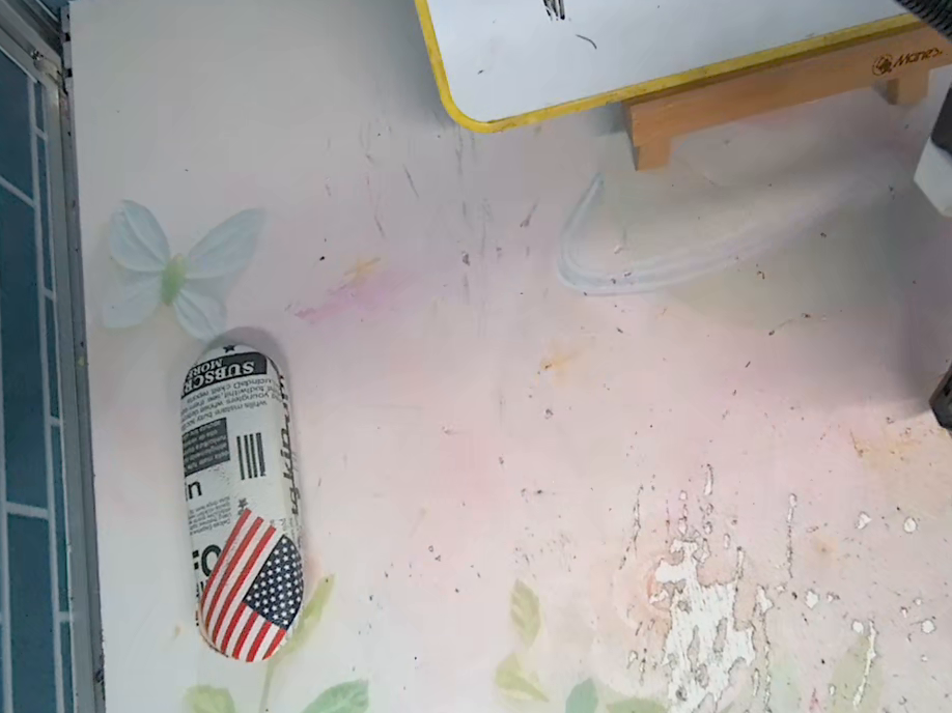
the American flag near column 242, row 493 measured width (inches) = 2.5
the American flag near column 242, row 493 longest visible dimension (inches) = 6.3
